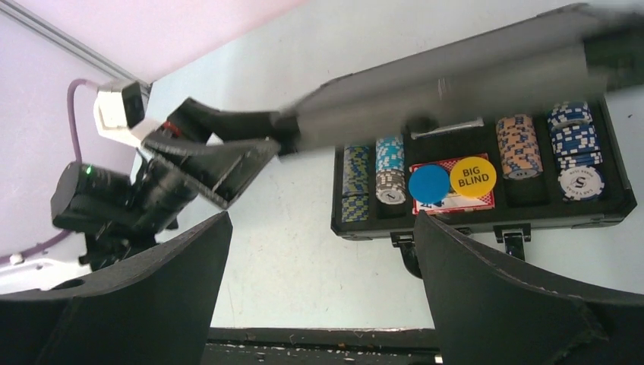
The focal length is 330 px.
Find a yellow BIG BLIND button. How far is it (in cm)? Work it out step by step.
Pixel: (472, 175)
Edges: (473, 157), (473, 198)
Span in the image = 198 - 157 = 41 px
Physical span: about 4.9 cm
Depth = focal length * physical span / span in the image = 330 * 4.9 / 41 = 39.4 cm
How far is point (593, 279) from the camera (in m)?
0.348
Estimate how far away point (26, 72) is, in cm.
79.7
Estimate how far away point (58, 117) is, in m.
0.841
